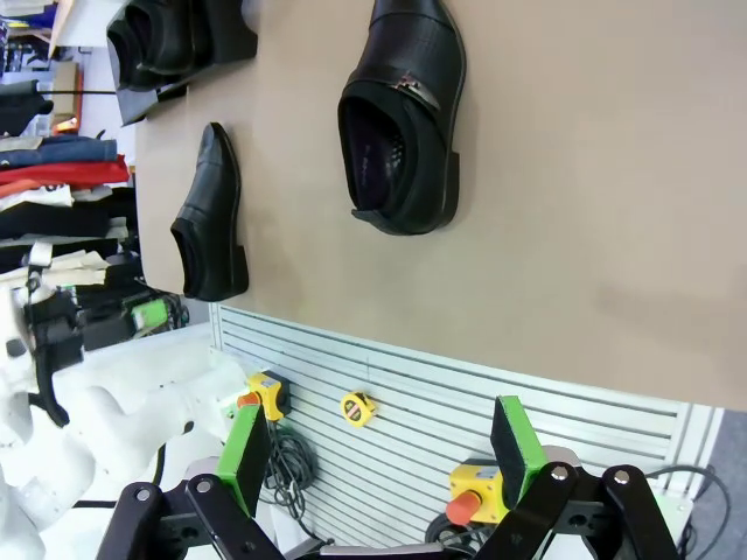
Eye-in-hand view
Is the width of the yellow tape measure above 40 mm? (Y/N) Y
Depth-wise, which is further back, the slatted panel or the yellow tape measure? the yellow tape measure
